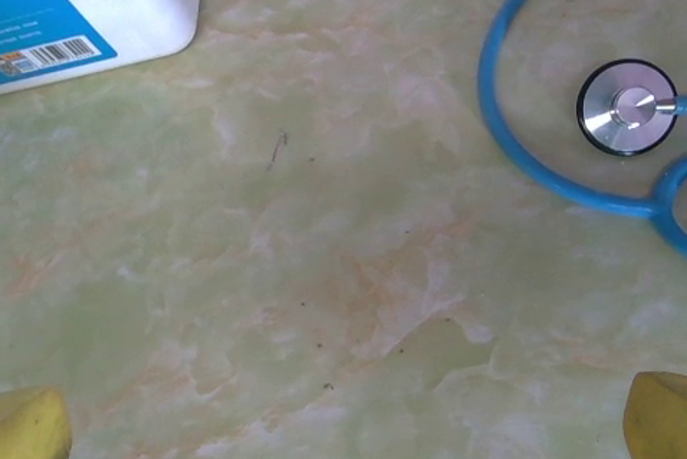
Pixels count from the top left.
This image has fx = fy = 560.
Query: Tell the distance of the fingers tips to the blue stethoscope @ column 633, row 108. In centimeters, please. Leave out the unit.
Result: 22.6
